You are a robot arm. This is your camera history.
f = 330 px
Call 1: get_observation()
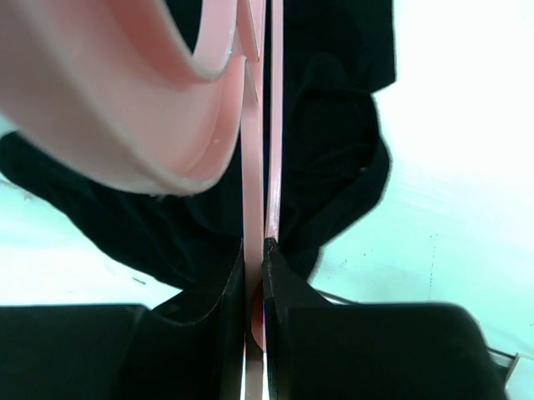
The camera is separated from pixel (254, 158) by 11.8 cm.
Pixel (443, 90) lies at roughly 28.8 cm from the camera.
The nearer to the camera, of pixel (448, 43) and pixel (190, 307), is pixel (190, 307).
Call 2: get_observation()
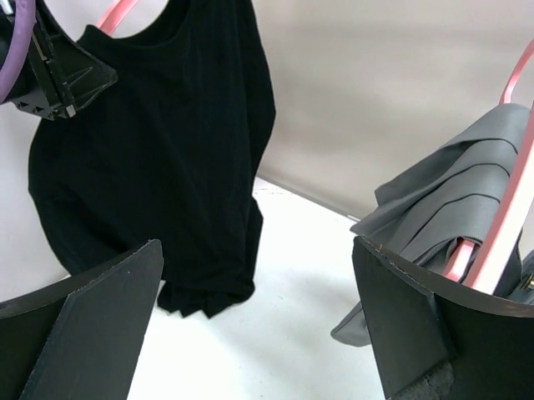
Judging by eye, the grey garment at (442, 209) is 25.4 cm from the camera.
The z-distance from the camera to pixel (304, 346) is 57.2 cm.
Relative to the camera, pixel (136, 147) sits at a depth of 39.8 cm.
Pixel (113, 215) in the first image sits 32.7 cm from the camera.
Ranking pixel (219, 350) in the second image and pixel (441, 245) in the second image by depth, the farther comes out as pixel (219, 350) in the second image.
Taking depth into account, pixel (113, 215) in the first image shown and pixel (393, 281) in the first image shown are 28.2 cm apart.
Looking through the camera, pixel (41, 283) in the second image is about 66.7 cm away.
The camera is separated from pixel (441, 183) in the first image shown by 29.9 cm.
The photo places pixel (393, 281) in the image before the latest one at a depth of 31.8 cm.
